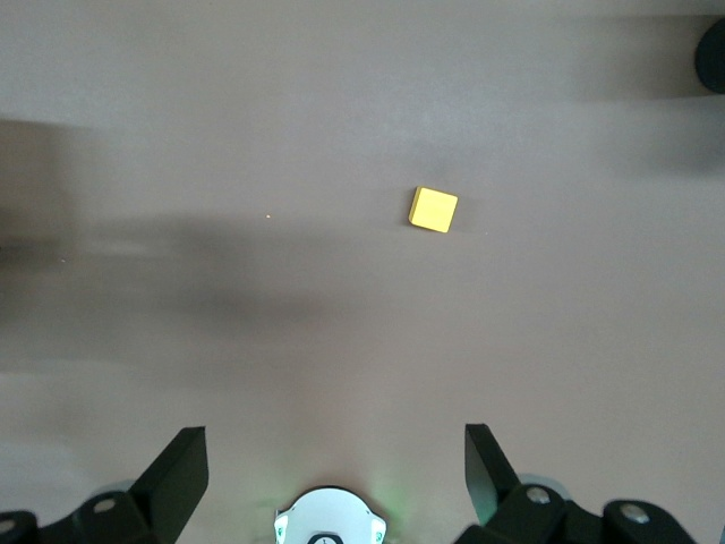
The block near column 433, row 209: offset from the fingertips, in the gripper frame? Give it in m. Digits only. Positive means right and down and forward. [0.104, -0.096, 0.424]
